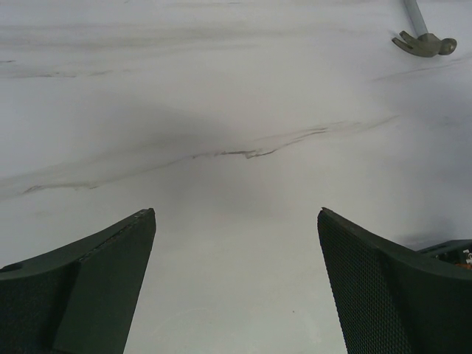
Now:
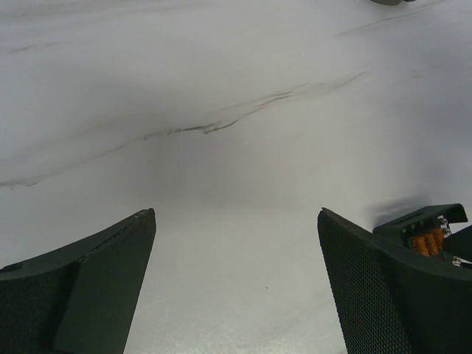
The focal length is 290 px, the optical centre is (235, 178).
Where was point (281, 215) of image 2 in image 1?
[310, 242]
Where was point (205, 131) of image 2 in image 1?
[247, 156]
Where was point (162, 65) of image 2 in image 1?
[215, 94]
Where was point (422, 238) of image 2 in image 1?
hidden
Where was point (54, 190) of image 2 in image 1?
[111, 194]
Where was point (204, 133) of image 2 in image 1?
[246, 158]
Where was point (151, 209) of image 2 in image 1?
on the gripper
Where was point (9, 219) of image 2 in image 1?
[71, 215]
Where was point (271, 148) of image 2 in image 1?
[306, 178]
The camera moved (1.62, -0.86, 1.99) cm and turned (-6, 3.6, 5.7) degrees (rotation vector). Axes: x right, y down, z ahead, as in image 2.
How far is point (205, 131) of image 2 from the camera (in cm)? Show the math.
Same point in image 1: (247, 156)
Lens distortion: small
Corrected for the turn = (247, 156) rotated by (6, -3.6, -5.7) degrees = (225, 125)
Parallax in x = 225 − 205 = 20 px
Pixels from centre = 225 − 235 = -10 px
Depth = (focal length × move right − pixels from centre × move ahead) / parallax = (290 × 1.62 − (-10) × 1.99) / 20 = (469.8 − (-19.9)) / 20 = 489.7 / 20 = 24.5 cm
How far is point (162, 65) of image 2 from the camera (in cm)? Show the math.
Same point in image 1: (215, 94)
Lens distortion: small
Corrected for the turn = (215, 94) rotated by (6, -3.6, -5.7) degrees = (185, 63)
Parallax in x = 185 − 162 = 23 px
Pixels from centre = 185 − 235 = -50 px
Depth = (focal length × move right − pixels from centre × move ahead) / parallax = (290 × 1.62 − (-50) × 1.99) / 23 = (469.8 − (-99.5)) / 23 = 569.3 / 23 = 24.8 cm
